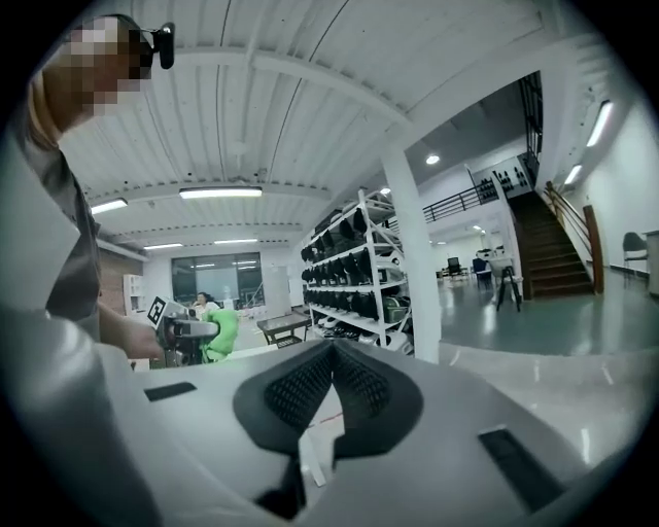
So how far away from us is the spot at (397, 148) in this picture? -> 1.64 m
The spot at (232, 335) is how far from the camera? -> 0.24 m
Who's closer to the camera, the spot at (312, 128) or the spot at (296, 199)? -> The spot at (312, 128)
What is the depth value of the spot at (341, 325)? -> 2.48 m
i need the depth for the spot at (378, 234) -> 1.58 m
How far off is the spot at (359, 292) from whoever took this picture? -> 1.69 m
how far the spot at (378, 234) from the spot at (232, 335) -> 1.56 m
